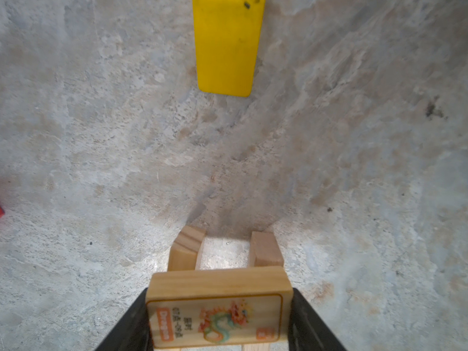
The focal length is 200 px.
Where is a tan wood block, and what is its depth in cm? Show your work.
Pixel: (222, 306)
Edges: (148, 310), (291, 303)
Span in the image = √((291 − 148)² + (310 − 303)²) = 143 px
Actual span ≈ 5.7 cm
Depth = focal length × actual span / span in the image = 200 × 5.7 / 143 = 8.0 cm
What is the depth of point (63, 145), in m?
0.13
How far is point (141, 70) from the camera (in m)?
0.12
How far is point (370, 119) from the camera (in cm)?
11.1
